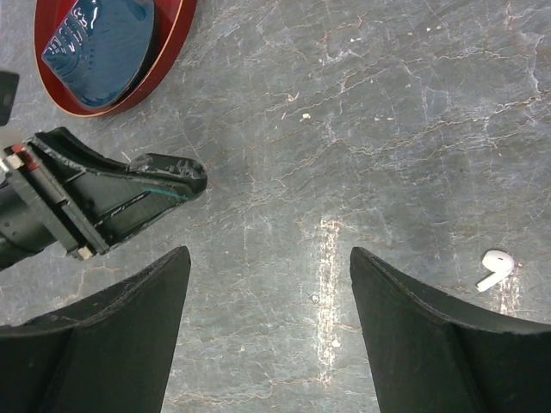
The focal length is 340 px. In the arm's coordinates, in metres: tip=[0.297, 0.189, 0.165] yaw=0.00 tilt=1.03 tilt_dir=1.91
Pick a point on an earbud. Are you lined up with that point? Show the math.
Earbud: pixel (498, 261)
Going straight down, the gripper lands at: (359, 243)
Offset right in the image: about 0.097 m
Offset up in the image: about -0.011 m
Image right, in the arm's axes = (cos(yaw), sin(yaw)) = (cos(0.00), sin(0.00)) = (1.000, 0.000)
Image up, in the arm's axes = (-sin(yaw), cos(yaw)) = (0.000, 1.000)
Move = offset right * image right + offset up * image up = 0.097 * (1.000, 0.000) + (-0.011) * (0.000, 1.000) = (0.097, -0.011) m
Target = tip + move = (0.297, 0.189) + (0.097, -0.011) = (0.394, 0.178) m
Length of the move = sqrt(0.097^2 + (-0.011)^2) = 0.098 m
Lined up (within 0.02 m)? 0.098 >= 0.02, so no
